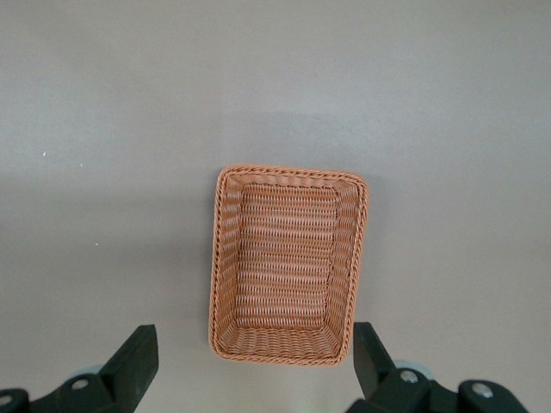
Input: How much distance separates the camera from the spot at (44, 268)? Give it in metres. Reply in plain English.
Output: From the viewpoint of this photo, the spot at (44, 268) is 0.619 m away.
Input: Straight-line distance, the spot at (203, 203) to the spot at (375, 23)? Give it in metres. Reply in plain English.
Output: The spot at (203, 203) and the spot at (375, 23) sit about 0.425 m from each other.
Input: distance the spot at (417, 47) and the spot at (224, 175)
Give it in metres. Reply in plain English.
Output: The real-world distance between the spot at (417, 47) and the spot at (224, 175) is approximately 0.389 m.
